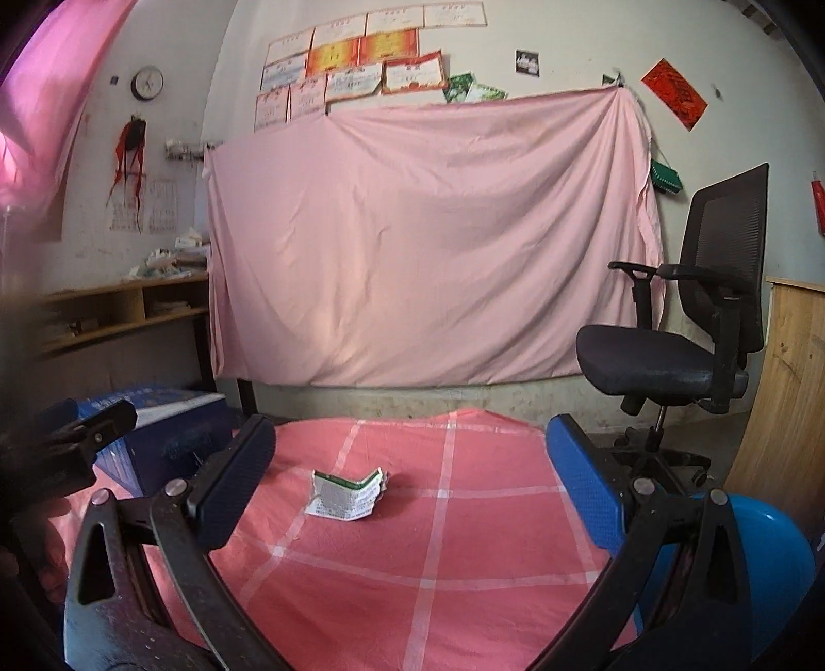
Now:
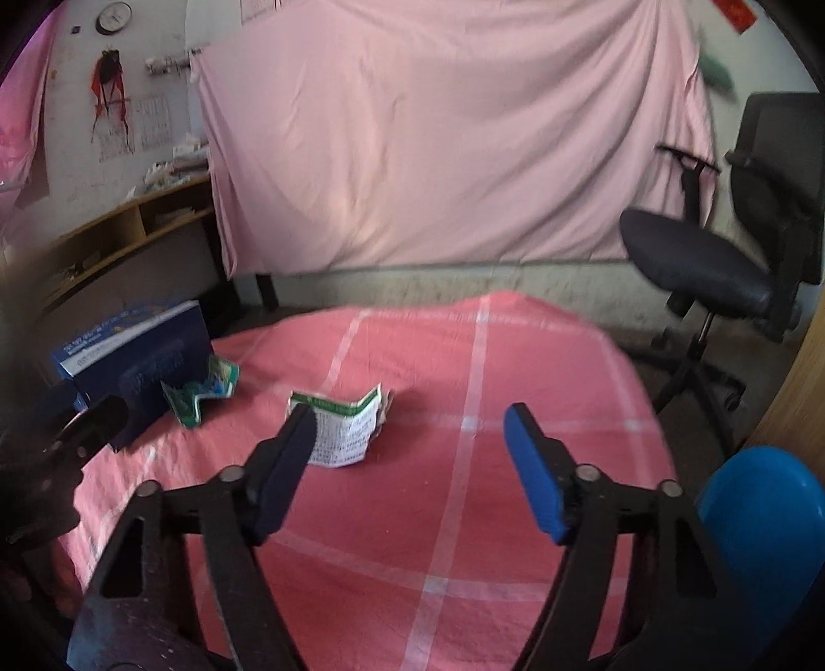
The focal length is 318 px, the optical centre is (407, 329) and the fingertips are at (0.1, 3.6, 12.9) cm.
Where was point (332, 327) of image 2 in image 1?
[337, 430]
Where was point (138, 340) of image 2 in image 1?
[175, 418]
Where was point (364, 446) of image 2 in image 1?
[371, 505]
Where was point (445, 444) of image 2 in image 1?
[427, 506]
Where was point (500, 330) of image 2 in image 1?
[465, 434]
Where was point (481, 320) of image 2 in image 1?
[450, 428]
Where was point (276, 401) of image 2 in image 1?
[296, 479]
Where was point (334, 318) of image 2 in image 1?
[338, 423]
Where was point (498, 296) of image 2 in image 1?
[464, 411]
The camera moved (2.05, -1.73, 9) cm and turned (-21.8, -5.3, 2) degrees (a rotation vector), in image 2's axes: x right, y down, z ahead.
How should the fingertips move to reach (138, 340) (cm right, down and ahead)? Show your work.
In image 1: (175, 418)
Lens distortion: too large to triangulate
Estimated depth ≈ 19.2 cm
Right of the camera ≈ -22.1 cm
Down from the camera ≈ 1.0 cm
From the fingertips = (right, down, depth) - fingertips = (-22.1, 1.0, 19.2) - (0.1, 3.6, 12.9) = (-22.2, -2.6, 6.3) cm
If I closed now, would that point be between the fingertips? no
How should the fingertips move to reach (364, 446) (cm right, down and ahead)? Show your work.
In image 1: (371, 505)
Lens distortion: too large to triangulate
Estimated depth ≈ 16.2 cm
Right of the camera ≈ -2.3 cm
Down from the camera ≈ 6.3 cm
From the fingertips = (right, down, depth) - fingertips = (-2.3, 6.3, 16.2) - (0.1, 3.6, 12.9) = (-2.4, 2.7, 3.3) cm
If I closed now, would that point be between the fingertips? no
